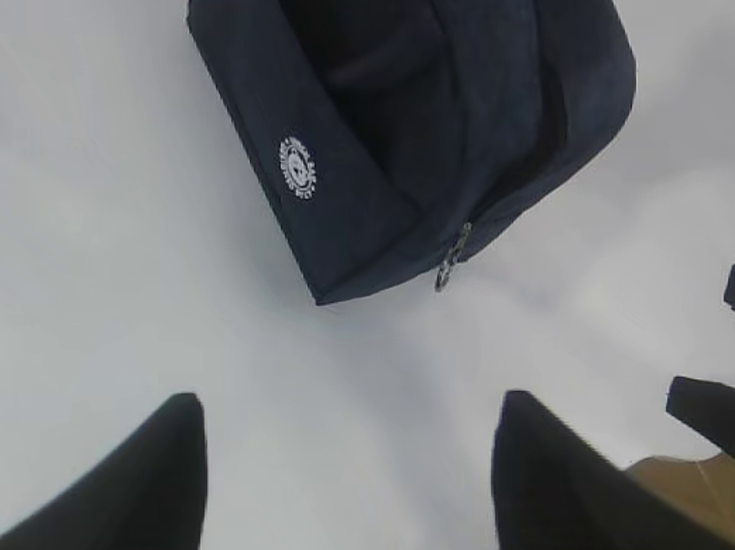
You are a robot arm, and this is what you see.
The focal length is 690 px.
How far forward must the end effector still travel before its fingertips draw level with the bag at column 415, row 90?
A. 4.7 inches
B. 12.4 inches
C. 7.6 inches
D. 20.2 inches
C.
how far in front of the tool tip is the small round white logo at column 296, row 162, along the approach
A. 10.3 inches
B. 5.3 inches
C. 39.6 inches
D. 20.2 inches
A.
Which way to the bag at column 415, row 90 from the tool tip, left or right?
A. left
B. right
B.
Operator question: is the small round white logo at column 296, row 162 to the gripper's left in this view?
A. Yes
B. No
A.
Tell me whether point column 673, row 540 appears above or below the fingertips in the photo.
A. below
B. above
A.
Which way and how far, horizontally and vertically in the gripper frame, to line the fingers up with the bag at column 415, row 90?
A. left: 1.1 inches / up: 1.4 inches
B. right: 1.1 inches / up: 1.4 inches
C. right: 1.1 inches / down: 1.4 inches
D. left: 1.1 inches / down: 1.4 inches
B.
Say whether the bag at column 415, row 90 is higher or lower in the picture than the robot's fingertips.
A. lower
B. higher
B.
